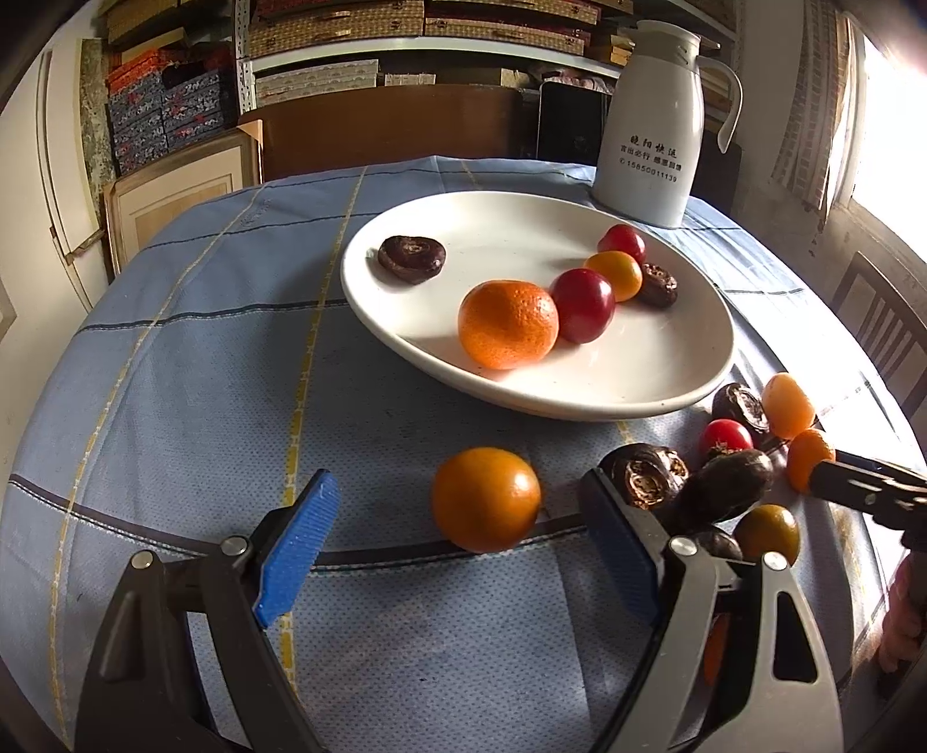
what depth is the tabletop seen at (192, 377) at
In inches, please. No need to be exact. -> Around 7 in.
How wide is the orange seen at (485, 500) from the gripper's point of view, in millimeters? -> Looks like 37 mm.
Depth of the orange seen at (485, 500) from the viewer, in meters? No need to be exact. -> Maybe 0.11 m.
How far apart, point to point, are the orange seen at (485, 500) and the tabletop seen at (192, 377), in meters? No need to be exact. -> Roughly 0.19 m.
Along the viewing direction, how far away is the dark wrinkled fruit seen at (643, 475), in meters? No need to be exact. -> 0.12 m from the camera.
